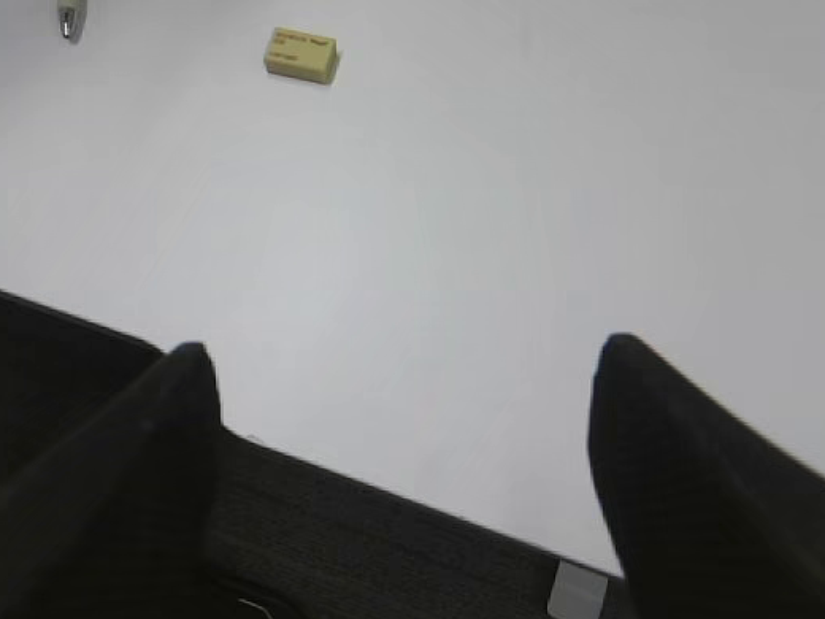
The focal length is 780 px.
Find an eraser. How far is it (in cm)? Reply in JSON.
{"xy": [295, 54], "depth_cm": 38.1}
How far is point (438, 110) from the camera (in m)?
0.380
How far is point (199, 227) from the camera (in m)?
0.353
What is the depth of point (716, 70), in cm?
38.9
